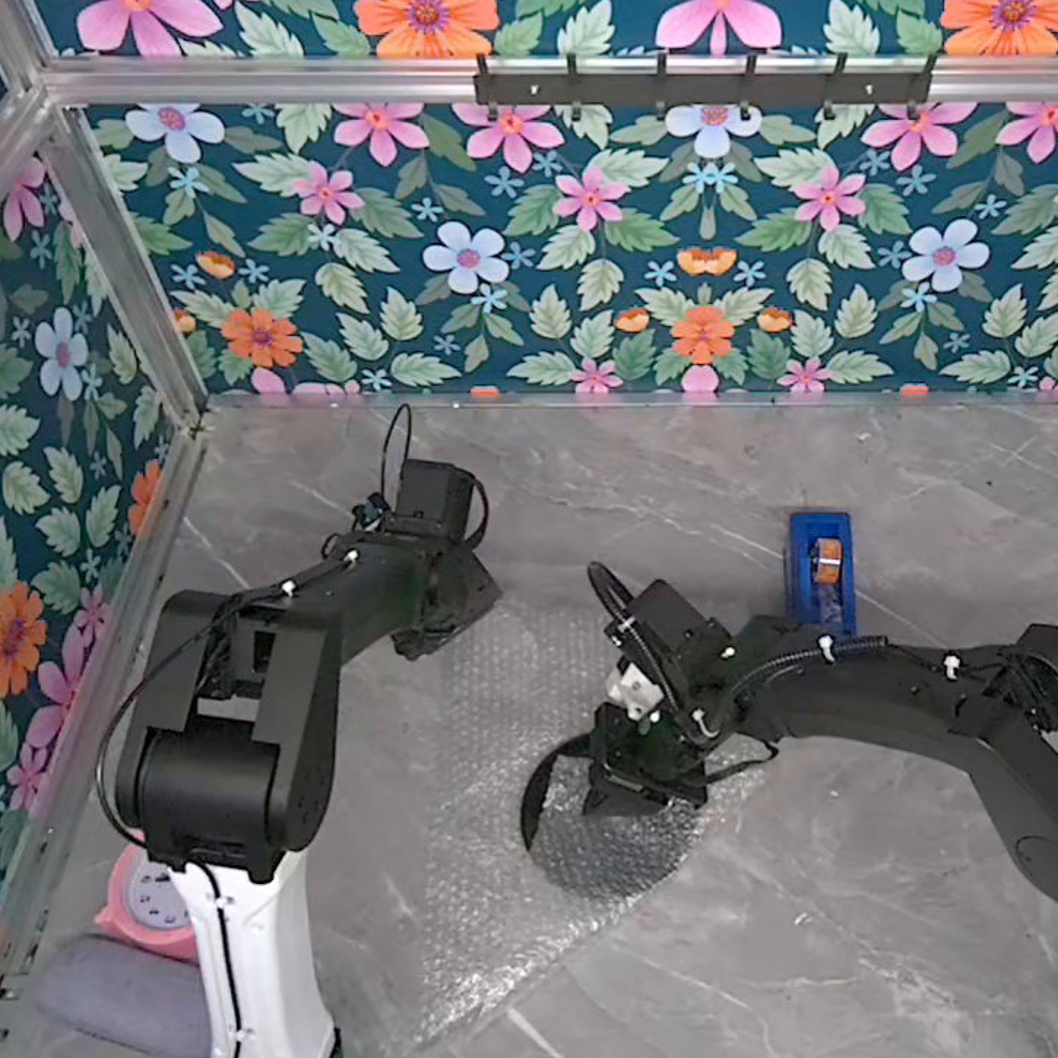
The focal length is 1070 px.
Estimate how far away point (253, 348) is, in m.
1.21
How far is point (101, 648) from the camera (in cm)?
107.9
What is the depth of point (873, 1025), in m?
0.81
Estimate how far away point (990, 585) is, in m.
1.08
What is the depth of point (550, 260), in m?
1.13
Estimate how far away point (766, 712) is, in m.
0.70
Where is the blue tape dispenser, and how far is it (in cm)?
(821, 542), 101.6 cm
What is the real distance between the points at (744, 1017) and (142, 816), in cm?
49.1
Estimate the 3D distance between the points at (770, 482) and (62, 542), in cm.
70.9
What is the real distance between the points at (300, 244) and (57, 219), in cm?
22.1
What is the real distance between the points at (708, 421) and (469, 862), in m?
0.56
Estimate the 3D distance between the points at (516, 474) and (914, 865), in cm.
56.2
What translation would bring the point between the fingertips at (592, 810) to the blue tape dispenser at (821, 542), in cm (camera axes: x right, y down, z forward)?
21.3, -22.5, 9.8
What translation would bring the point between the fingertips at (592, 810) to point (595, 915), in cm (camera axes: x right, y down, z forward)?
0.6, 6.0, -7.8
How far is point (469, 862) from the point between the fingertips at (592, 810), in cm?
11.0
